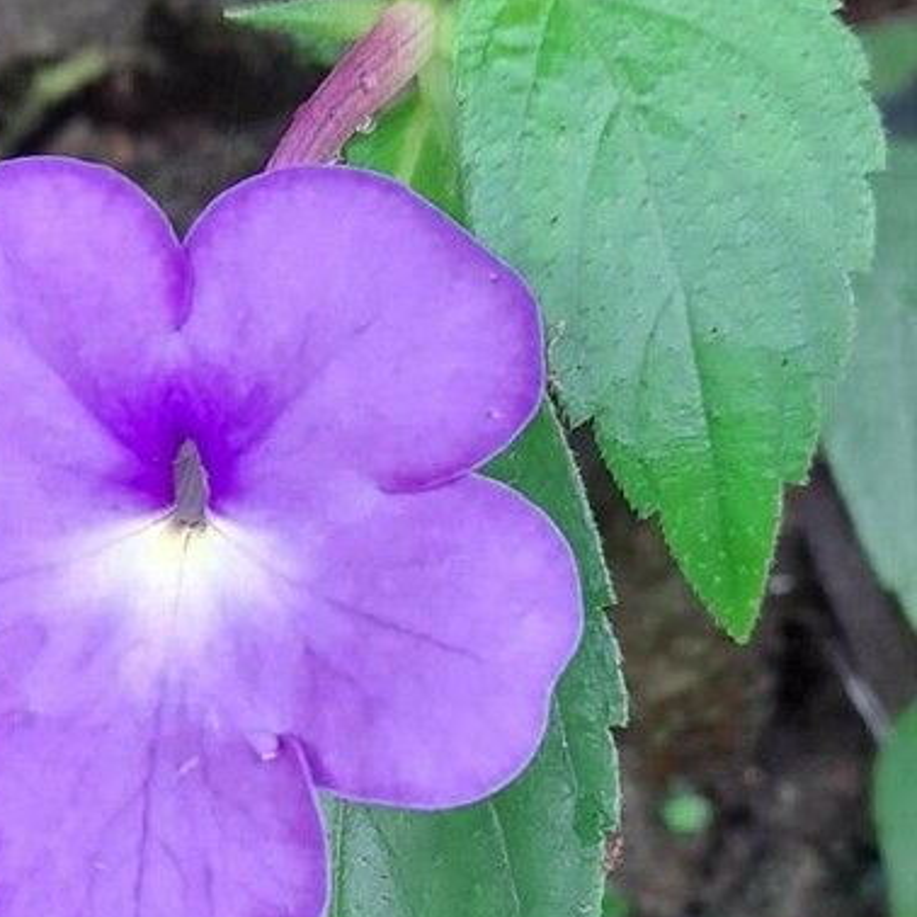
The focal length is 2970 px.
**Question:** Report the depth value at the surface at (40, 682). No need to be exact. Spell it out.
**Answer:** Fifteen centimetres

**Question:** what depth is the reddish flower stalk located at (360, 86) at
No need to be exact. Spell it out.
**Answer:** Seventeen centimetres

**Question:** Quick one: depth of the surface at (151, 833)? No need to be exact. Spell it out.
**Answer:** Fifteen centimetres

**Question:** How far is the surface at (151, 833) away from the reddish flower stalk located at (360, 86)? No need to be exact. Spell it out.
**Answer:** Five centimetres

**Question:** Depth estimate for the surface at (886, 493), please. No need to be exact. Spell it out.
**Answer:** Twenty-three centimetres

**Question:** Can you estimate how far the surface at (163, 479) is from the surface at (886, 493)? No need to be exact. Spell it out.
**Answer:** Nine centimetres

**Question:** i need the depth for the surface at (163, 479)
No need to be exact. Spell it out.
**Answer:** Fifteen centimetres

